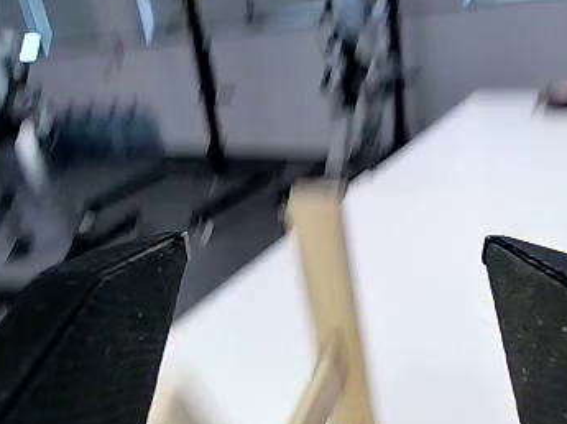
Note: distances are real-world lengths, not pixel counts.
[request] Any idea how far the spot at pixel [102, 347] is from the spot at pixel [130, 354]? A rough figure will do. Answer in a sentence.
[reply] distance from the spot at pixel [102, 347] to the spot at pixel [130, 354] is roughly 1 cm
[request] Is the spot at pixel [102, 347] out past 5.3 cm from the camera?
[reply] yes
[request] What's the camera's distance to the spot at pixel [53, 290]? A rough figure will do. Answer in a sentence.
[reply] In this image, the depth of the spot at pixel [53, 290] is roughly 7 cm.
[request] How far is the spot at pixel [40, 385] from where the picture was taken? A rough figure will do. Answer in a sentence.
[reply] The camera depth at the spot at pixel [40, 385] is 6 cm.
[request] what is distance of the spot at pixel [130, 354] to the camera
A rough figure will do. Answer in a sentence.
[reply] The distance from the camera to the spot at pixel [130, 354] is 8 cm.
[request] From where this photo was taken, how far away is the spot at pixel [528, 336]? A rough figure will do. Answer in a sentence.
[reply] Relative to the camera, the spot at pixel [528, 336] sits at a depth of 8 cm.
[request] Is the spot at pixel [36, 283] out past 4 cm from the camera?
[reply] yes
